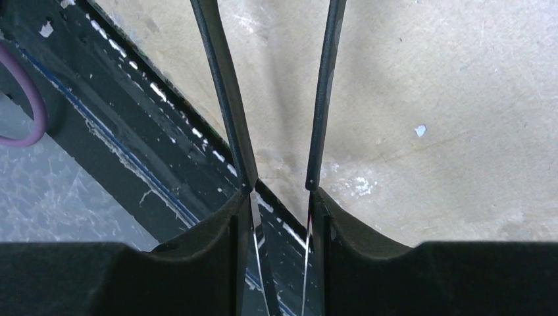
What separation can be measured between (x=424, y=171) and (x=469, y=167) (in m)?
0.022

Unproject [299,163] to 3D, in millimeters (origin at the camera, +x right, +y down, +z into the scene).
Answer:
(10, 1, 176)

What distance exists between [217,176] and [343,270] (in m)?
0.145

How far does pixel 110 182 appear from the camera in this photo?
0.226 metres

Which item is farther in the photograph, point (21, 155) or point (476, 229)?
point (21, 155)

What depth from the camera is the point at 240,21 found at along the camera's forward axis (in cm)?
14.9

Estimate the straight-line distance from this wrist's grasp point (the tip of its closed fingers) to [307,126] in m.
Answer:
0.041

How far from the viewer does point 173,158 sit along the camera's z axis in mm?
200

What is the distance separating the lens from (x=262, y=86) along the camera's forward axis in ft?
0.529

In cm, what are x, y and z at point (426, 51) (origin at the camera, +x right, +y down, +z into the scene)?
(6.5, -5.1, 13.0)

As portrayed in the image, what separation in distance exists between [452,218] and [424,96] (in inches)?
2.91

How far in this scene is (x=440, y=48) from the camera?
128 mm

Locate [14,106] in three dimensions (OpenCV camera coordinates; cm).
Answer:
(-21.1, -4.3, 22.0)

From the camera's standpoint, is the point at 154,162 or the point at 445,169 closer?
the point at 445,169

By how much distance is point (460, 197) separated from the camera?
0.155 metres

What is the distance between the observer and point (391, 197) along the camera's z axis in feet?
0.549

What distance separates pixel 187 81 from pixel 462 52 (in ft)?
0.484

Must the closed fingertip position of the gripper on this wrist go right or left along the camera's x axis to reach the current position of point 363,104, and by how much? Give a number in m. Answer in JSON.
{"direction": "right", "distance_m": 0.043}

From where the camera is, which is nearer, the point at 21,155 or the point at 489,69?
the point at 489,69

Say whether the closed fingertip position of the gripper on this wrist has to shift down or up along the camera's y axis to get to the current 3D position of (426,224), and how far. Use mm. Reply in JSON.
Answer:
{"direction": "down", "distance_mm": 21}

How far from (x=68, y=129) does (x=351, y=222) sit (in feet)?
0.741

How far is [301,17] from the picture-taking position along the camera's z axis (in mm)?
139

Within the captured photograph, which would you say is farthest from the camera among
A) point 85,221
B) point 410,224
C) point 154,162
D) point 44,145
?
point 85,221

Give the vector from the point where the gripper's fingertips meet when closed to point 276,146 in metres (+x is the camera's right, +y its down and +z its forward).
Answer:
(-0.004, -0.025, 0.026)

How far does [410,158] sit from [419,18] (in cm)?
6.9

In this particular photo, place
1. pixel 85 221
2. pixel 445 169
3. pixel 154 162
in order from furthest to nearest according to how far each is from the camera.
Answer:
pixel 85 221 → pixel 154 162 → pixel 445 169

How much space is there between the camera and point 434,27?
0.125 metres
